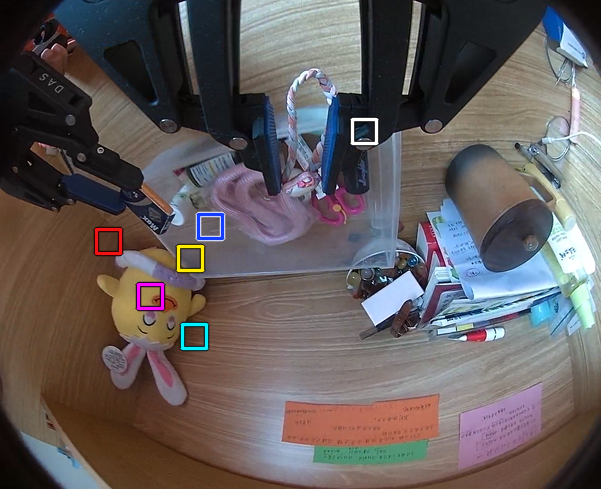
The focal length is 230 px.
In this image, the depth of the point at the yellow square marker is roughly 28.5 centimeters.
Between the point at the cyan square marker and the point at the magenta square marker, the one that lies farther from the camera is the point at the cyan square marker.
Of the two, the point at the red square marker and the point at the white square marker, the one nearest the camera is the point at the white square marker.
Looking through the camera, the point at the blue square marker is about 31.8 centimeters away.
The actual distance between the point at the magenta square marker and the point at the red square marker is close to 16.4 centimeters.
